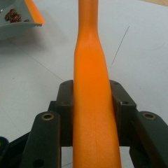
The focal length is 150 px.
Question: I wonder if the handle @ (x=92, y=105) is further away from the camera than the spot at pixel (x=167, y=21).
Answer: No.

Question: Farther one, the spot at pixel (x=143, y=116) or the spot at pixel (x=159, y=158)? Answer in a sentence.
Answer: My answer is the spot at pixel (x=143, y=116).

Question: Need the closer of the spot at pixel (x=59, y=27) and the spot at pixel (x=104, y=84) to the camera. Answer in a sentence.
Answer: The spot at pixel (x=104, y=84) is the nearer one.

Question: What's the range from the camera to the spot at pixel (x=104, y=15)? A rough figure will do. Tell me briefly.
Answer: Close to 0.35 m.

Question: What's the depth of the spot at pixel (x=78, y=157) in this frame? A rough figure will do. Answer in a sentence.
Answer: It's about 0.07 m away.

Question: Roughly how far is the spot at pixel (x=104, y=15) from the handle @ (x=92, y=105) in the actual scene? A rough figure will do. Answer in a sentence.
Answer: That's roughly 0.32 m.

